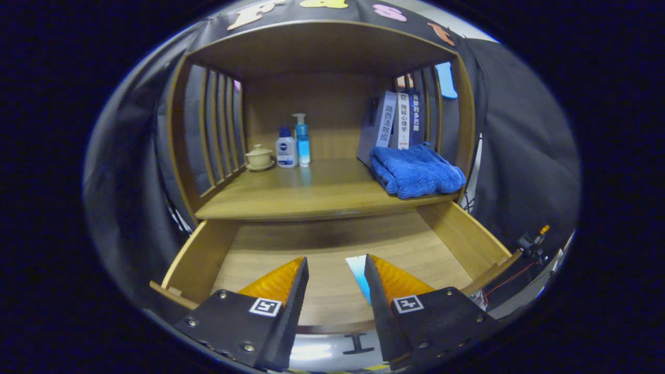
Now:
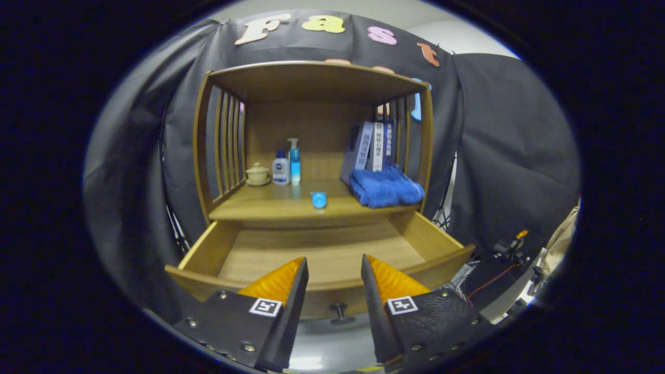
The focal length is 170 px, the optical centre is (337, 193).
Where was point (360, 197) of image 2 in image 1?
[387, 183]
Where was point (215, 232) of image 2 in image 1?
[204, 234]
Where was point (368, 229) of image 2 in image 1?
[393, 222]
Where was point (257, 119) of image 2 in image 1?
[257, 96]
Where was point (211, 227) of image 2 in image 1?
[199, 228]
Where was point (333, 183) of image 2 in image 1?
[350, 164]
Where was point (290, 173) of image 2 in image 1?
[297, 153]
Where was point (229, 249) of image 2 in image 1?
[227, 250]
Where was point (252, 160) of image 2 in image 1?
[253, 142]
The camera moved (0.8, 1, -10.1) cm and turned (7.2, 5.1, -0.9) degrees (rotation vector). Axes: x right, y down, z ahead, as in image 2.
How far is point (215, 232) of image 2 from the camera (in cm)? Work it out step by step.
In image 1: (204, 234)
Lens distortion: too large to triangulate
Depth ≈ 30.4 cm
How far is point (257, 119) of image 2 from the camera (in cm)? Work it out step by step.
In image 1: (257, 96)
Lens distortion: too large to triangulate
Depth ≈ 55.3 cm
